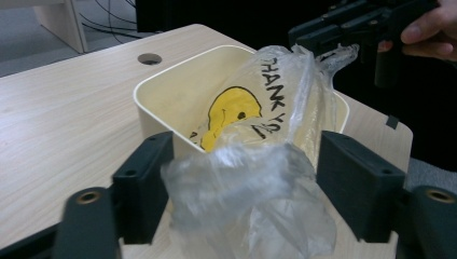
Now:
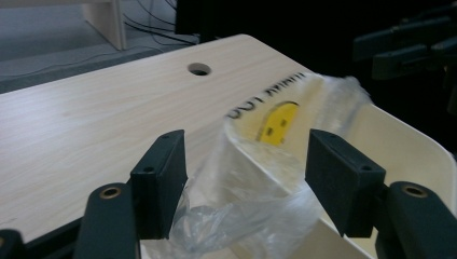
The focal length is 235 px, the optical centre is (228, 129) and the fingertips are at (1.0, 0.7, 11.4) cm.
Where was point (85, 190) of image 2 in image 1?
[30, 177]
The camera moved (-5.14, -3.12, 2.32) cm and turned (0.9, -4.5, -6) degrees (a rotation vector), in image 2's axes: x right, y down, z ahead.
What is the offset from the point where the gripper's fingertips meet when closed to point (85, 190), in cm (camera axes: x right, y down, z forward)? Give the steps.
Same point in image 1: (30, 177)
Lens distortion: small
With the camera's turn undone = (30, 177) rotated by (-0.9, 4.5, 6) degrees = (55, 159)
Parallax in y = 159 - 190 = -31 px
Pixels from centre = 159 - 129 = 30 px
Depth = (focal length × move down - pixels from centre × move ahead) / parallax = (235 × (-3.12) - 30 × 2.32) / (-31) = (-733.2 - 69.6) / (-31) = -802.8 / (-31) = 25.9 cm
Right of the camera ≈ -15.9 cm
Down from the camera ≈ 6.8 cm
Offset = (right, down, depth) - fingertips = (-15.9, 6.8, 25.9) - (1.0, 0.7, 11.4) = (-16.9, 6.1, 14.5) cm
Is that point where the fingertips would close? no
